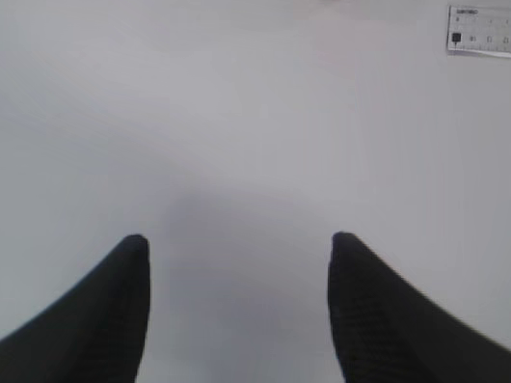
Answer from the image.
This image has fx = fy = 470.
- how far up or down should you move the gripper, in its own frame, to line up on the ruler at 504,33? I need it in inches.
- Up by 1.3in
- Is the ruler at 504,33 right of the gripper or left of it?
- Right
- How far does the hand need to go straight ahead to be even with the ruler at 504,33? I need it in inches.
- Around 7.1in
